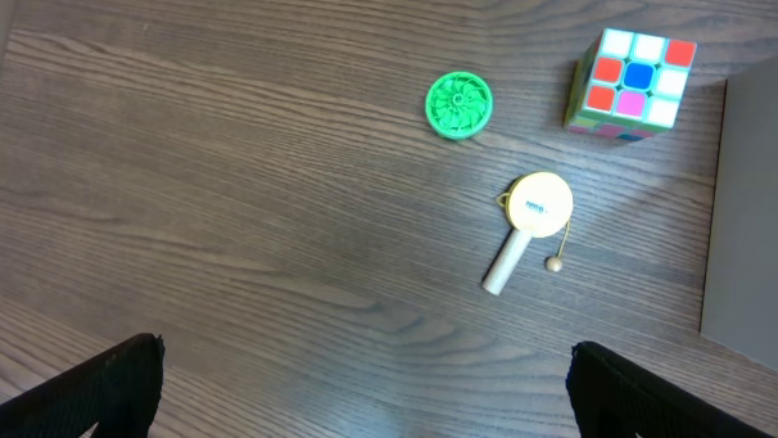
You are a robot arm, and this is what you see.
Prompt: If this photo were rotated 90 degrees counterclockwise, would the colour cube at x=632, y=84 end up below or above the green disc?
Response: above

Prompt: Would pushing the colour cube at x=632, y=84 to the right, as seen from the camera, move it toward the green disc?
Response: no

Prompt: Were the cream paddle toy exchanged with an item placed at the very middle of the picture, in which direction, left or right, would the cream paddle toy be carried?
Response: left

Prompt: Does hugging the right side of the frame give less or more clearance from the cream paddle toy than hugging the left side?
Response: less

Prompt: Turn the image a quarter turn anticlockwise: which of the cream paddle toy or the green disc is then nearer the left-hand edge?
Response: the green disc

